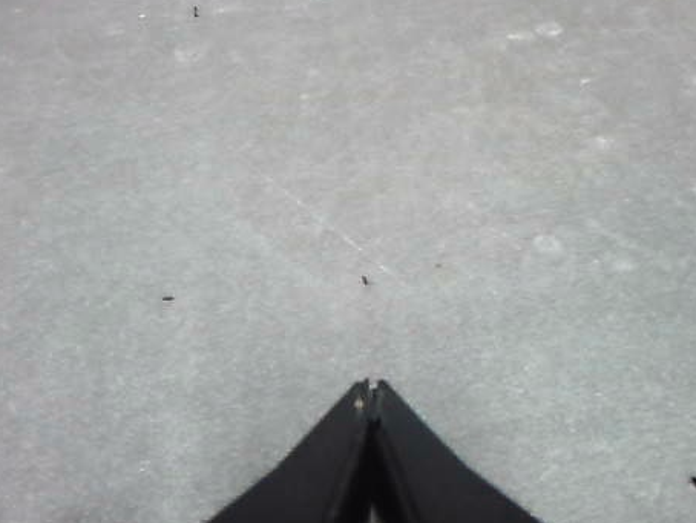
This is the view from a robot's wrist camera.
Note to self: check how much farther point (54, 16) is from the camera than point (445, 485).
35.8 centimeters
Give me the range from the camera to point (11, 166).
32.6 centimeters
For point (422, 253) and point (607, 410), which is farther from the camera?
point (422, 253)
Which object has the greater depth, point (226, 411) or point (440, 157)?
point (440, 157)
